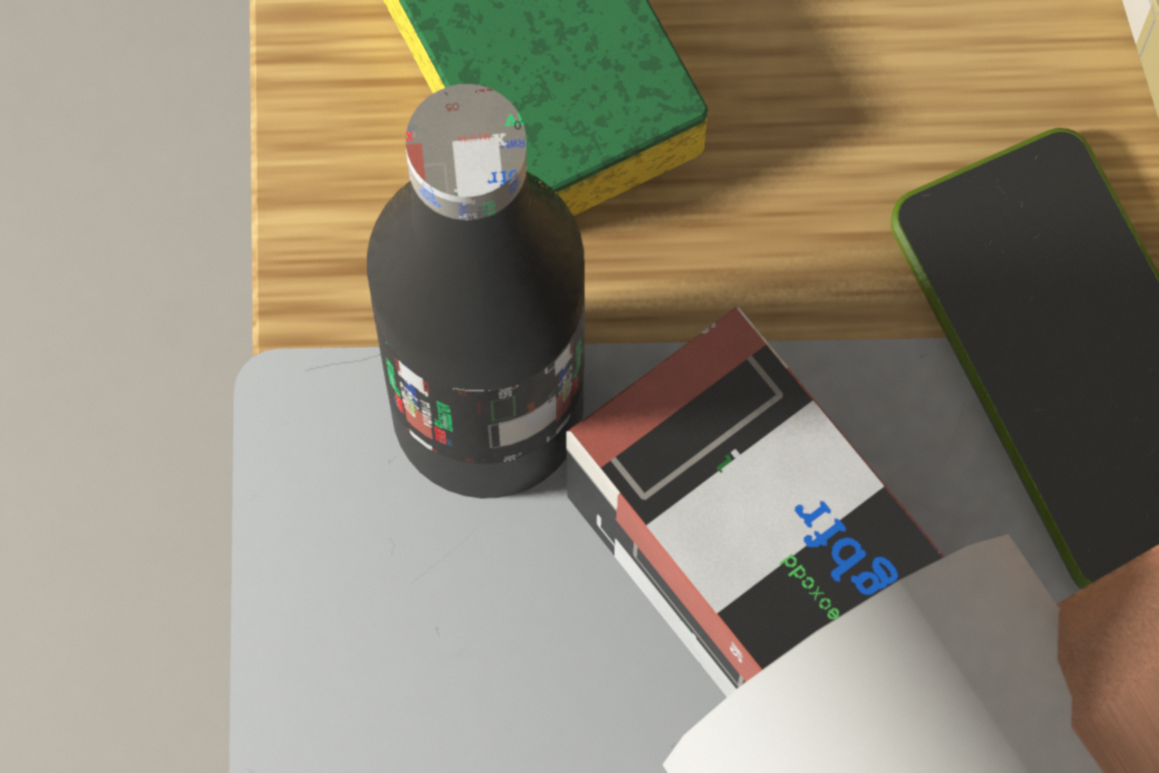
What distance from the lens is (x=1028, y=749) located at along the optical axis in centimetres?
67.1

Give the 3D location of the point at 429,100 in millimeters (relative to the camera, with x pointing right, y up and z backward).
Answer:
(-37, 71, -873)

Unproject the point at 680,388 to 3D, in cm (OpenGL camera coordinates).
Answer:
(2.9, -0.1, -101.5)

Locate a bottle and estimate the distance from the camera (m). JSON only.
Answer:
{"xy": [478, 301], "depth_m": 0.927}

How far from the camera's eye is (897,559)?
1.001m

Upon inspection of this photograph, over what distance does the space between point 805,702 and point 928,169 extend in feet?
1.515

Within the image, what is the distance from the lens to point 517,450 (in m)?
1.036

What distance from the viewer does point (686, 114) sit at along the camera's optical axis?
1082mm

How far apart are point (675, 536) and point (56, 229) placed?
3.572 feet

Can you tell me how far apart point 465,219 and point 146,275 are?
1163 mm

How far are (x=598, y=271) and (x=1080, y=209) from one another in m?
0.153

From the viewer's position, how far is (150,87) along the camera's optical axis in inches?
80.98

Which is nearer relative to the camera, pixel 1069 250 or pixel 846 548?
pixel 846 548

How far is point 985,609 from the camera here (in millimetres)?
684

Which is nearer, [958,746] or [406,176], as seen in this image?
[958,746]

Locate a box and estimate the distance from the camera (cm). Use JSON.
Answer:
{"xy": [738, 502], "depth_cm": 100.5}

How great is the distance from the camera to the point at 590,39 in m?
1.089

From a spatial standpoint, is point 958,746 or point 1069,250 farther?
point 1069,250

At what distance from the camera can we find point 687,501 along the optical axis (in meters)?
1.006
